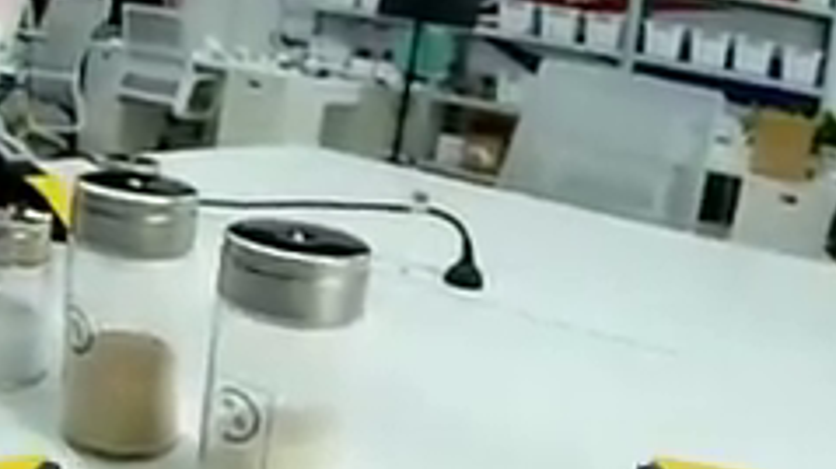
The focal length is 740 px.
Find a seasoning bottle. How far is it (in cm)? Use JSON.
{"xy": [295, 278], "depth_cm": 24.3}
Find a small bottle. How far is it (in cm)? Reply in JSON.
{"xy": [15, 278], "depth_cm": 32.6}
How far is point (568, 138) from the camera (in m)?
1.606
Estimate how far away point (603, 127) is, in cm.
156.5
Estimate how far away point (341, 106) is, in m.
4.283
